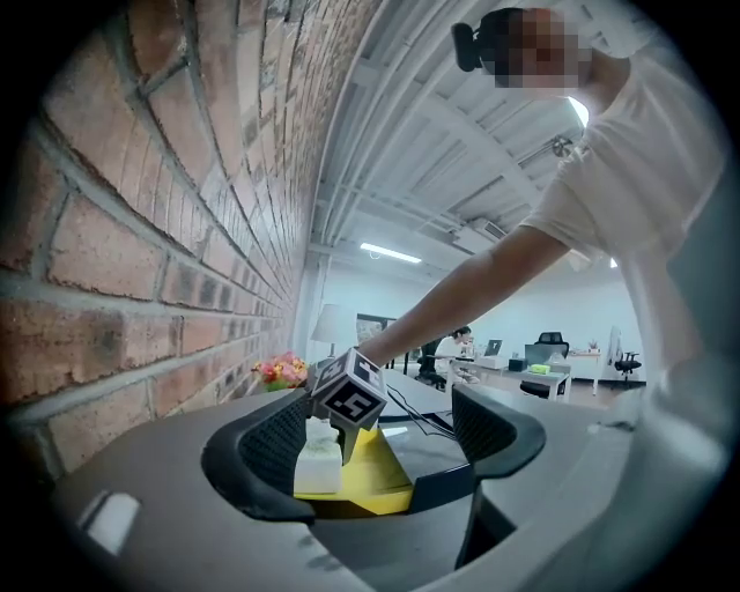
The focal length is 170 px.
quick check: the surface at 436,150 or the surface at 448,200 closer to cam? Reply in plain English. Answer: The surface at 436,150 is nearer the lens.
Is the surface at 513,333 or is the surface at 452,208 the farther one from the camera? Reply in plain English. Answer: The surface at 513,333, I'd say.
Estimate the distance from the camera to the surface at 269,295. Reply in plain English. Answer: 0.68 m from the camera.
Compute the norm of the vector from the surface at 452,208 to the surface at 436,150. Reply in plain English. Answer: Looks like 1.02 m.
What's the camera depth reading for the surface at 445,146? Reply in plain English. Answer: Somewhere near 1.42 m.
Less than 0.3 m from the camera: is that where the surface at 340,359 is? Answer: yes
Estimate the true distance between the surface at 340,359 and the surface at 445,146. Reply in plain English. Answer: Roughly 2.22 m in a straight line.
